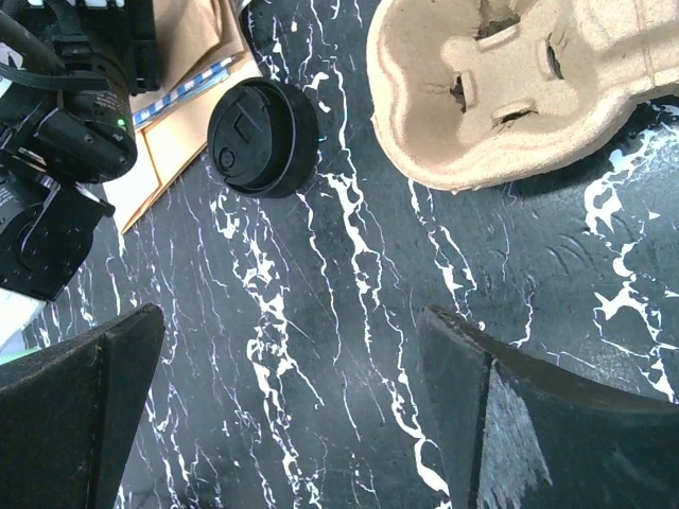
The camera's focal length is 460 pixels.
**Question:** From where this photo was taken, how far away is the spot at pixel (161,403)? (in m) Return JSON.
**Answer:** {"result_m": 0.505}

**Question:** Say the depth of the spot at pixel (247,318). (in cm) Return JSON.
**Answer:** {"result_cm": 40.6}

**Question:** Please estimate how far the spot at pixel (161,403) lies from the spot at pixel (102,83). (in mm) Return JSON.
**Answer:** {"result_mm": 362}

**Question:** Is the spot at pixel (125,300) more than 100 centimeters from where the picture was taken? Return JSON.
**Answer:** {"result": false}

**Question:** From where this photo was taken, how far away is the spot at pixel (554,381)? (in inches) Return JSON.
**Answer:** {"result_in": 3.4}

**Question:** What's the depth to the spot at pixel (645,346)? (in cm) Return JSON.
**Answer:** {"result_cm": 23.7}

